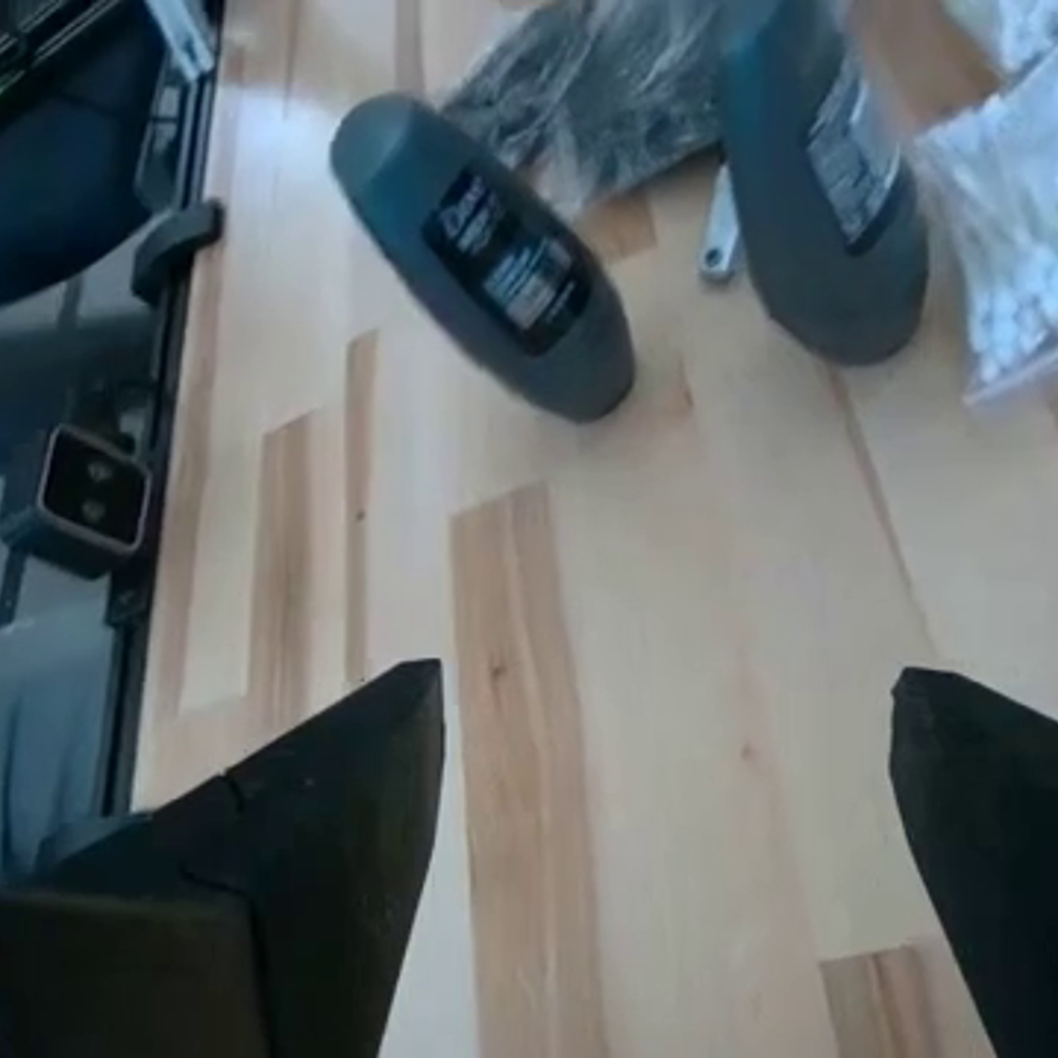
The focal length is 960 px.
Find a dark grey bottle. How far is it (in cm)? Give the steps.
Location: (495, 263)
Edge pixels: (346, 118), (622, 394)
Apparent span = sqrt((622 - 346)^2 + (394 - 118)^2) = 390 px
Real span: about 10.9 cm
Depth = focal length * real span / apparent span = 960 * 10.9 / 390 = 26.8 cm
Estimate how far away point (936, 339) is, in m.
0.26
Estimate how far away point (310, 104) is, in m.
0.48
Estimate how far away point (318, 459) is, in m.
0.36
